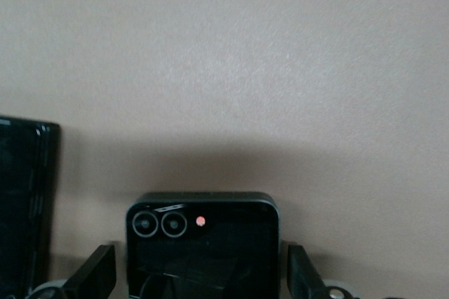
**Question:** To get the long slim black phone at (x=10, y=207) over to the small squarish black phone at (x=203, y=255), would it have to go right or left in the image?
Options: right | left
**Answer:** right

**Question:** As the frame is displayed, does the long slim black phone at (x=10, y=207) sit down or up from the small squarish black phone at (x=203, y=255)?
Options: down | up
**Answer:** up

